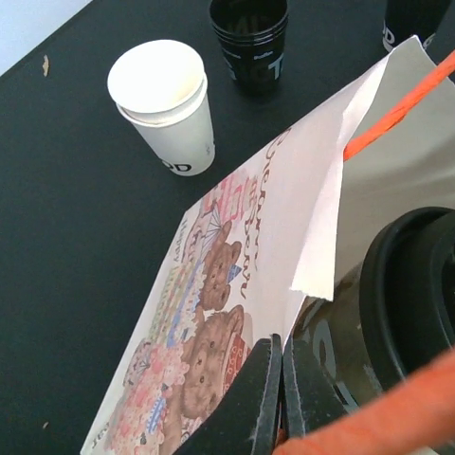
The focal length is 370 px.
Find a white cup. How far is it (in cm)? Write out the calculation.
Location: (157, 81)
Edge pixels: (153, 41), (166, 166)
Size in the image = sqrt((166 - 153)**2 + (166 - 41)**2) = 126 px
Actual size ~ 12.5 cm
Distance = focal length * actual size / size in the image = 370 * 12.5 / 126 = 36.7 cm
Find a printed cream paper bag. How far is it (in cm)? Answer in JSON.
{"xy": [273, 258], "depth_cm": 14.1}
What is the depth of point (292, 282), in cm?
11.1
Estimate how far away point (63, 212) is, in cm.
42.3
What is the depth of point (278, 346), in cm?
8.6
